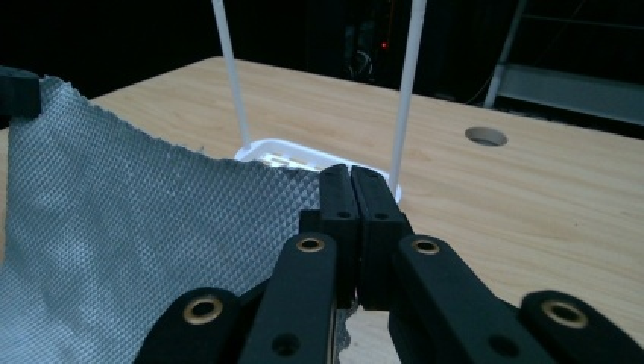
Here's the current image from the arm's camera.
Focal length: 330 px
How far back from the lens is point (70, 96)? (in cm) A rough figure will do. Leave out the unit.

18

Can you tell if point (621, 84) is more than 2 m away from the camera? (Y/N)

N

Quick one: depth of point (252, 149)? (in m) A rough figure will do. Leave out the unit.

0.34

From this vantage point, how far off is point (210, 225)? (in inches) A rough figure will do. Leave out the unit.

6

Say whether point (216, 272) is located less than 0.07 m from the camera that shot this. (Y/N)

N

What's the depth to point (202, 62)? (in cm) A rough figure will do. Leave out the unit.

66

